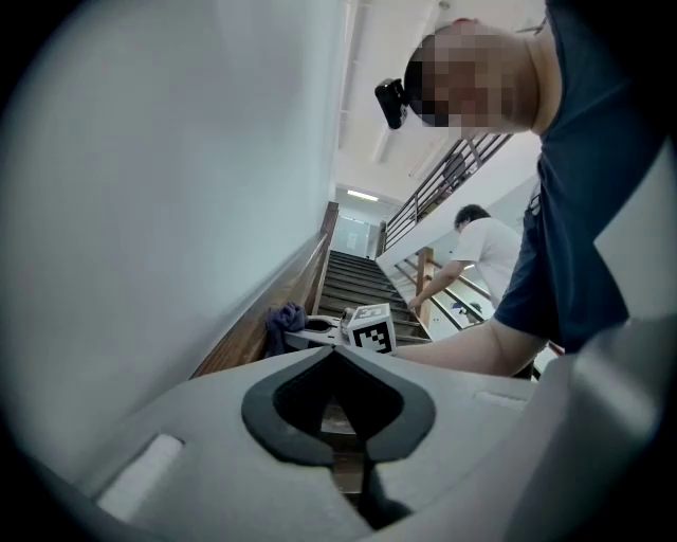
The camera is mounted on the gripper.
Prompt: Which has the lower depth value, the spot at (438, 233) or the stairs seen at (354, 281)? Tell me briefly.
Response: I'd say the spot at (438, 233).

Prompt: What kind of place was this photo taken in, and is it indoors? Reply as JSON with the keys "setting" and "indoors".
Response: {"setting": "stairwell", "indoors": true}

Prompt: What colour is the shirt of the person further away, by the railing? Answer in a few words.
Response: White

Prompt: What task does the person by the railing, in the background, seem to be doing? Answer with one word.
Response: Cleaning

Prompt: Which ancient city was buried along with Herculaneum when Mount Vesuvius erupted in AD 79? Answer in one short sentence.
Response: Pompeii was buried along with Herculaneum.

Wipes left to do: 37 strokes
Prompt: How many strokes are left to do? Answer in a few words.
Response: 37 strokes

